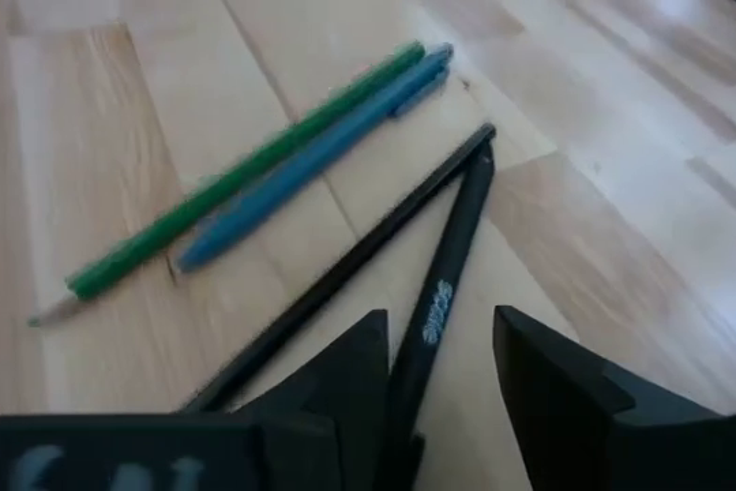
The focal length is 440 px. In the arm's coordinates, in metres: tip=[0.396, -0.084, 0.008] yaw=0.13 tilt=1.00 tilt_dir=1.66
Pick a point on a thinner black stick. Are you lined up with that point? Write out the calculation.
Thinner black stick: pixel (346, 274)
Spot straight below the gripper: (435, 339)
Gap right in the image ~ -0.025 m
Gap up in the image ~ 0.022 m
Image right, in the arm's axes = (cos(yaw), sin(yaw)) = (cos(0.13), sin(0.13)) = (0.992, 0.130)
Image up, in the arm's axes = (-sin(yaw), cos(yaw)) = (-0.130, 0.992)
Move = gap right * image right + gap up * image up = -0.025 * (0.992, 0.130) + 0.022 * (-0.130, 0.992) = (-0.028, 0.019) m
Goal = tip + move = (0.396, -0.084) + (-0.028, 0.019) = (0.368, -0.065) m
Length of the move = sqrt((-0.028)**2 + 0.019**2) = 0.034 m
Lined up (within 0.02 m)? 0.034 >= 0.02, so no
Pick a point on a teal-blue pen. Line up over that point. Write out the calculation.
Teal-blue pen: pixel (315, 157)
Spot straight below the gripper: (435, 339)
Gap right in the image ~ -0.039 m
Gap up in the image ~ 0.068 m
Image right, in the arm's axes = (cos(yaw), sin(yaw)) = (cos(0.13), sin(0.13)) = (0.992, 0.130)
Image up, in the arm's axes = (-sin(yaw), cos(yaw)) = (-0.130, 0.992)
Move = gap right * image right + gap up * image up = -0.039 * (0.992, 0.130) + 0.068 * (-0.130, 0.992) = (-0.048, 0.062) m
Goal = tip + move = (0.396, -0.084) + (-0.048, 0.062) = (0.348, -0.022) m
Length of the move = sqrt((-0.048)**2 + 0.062**2) = 0.078 m
Lined up before the move (within 0.02 m)? 0.078 >= 0.02, so no
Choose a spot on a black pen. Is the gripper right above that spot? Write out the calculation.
Black pen: pixel (438, 292)
Spot straight below the gripper: (435, 339)
Gap right in the image ~ 0.001 m
Gap up in the image ~ 0.015 m
Image right, in the arm's axes = (cos(yaw), sin(yaw)) = (cos(0.13), sin(0.13)) = (0.992, 0.130)
Image up, in the arm's axes = (-sin(yaw), cos(yaw)) = (-0.130, 0.992)
Move = gap right * image right + gap up * image up = 0.001 * (0.992, 0.130) + 0.015 * (-0.130, 0.992) = (-0.001, 0.015) m
Goal = tip + move = (0.396, -0.084) + (-0.001, 0.015) = (0.395, -0.069) m
Length of the move = sqrt((-0.001)**2 + 0.015**2) = 0.015 m
Lined up (within 0.02 m)? 0.015 < 0.02, so yes
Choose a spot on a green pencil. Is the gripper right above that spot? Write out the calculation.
Green pencil: pixel (232, 179)
Spot straight below the gripper: (435, 339)
Gap right in the image ~ -0.064 m
Gap up in the image ~ 0.056 m
Image right, in the arm's axes = (cos(yaw), sin(yaw)) = (cos(0.13), sin(0.13)) = (0.992, 0.130)
Image up, in the arm's axes = (-sin(yaw), cos(yaw)) = (-0.130, 0.992)
Move = gap right * image right + gap up * image up = -0.064 * (0.992, 0.130) + 0.056 * (-0.130, 0.992) = (-0.071, 0.047) m
Goal = tip + move = (0.396, -0.084) + (-0.071, 0.047) = (0.325, -0.037) m
Length of the move = sqrt((-0.071)**2 + 0.047**2) = 0.085 m
Lined up (within 0.02 m)? 0.085 >= 0.02, so no
